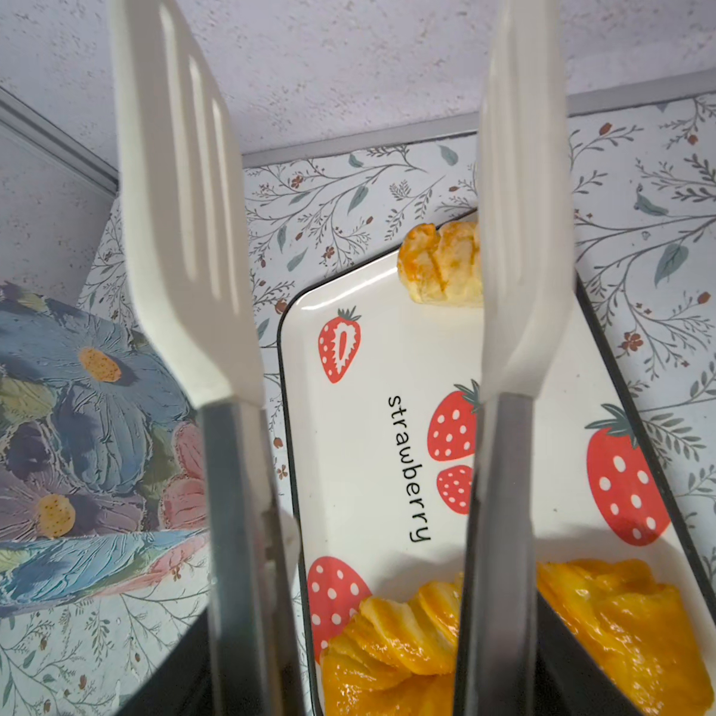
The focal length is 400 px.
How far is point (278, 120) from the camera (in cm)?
48.9
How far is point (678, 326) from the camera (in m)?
0.27
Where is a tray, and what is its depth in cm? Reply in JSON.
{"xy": [380, 513], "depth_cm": 31.9}
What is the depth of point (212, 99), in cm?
7.7
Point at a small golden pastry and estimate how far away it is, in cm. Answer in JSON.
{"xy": [440, 262], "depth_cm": 30.7}
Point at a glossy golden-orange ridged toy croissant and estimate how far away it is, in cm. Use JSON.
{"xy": [389, 662], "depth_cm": 25.6}
